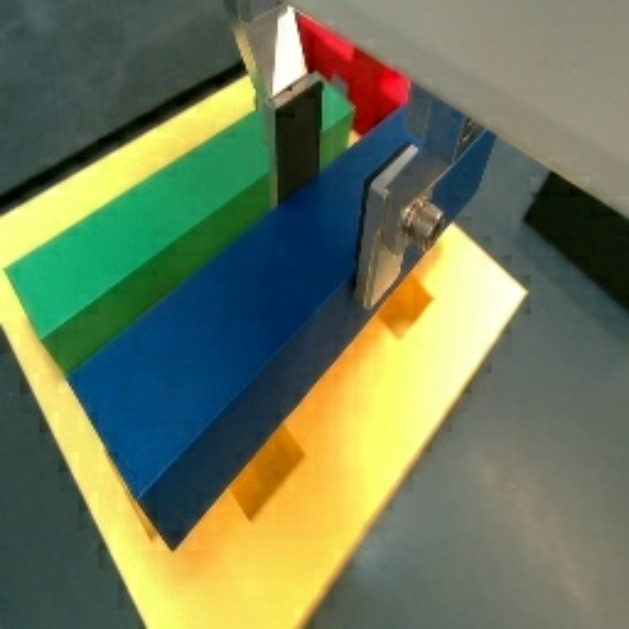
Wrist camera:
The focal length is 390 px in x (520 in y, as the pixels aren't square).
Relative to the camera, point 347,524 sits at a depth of 16.5cm.
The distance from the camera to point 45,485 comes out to 21.0cm.
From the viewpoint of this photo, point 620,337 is 28.8cm away.
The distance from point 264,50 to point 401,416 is 13.5cm.
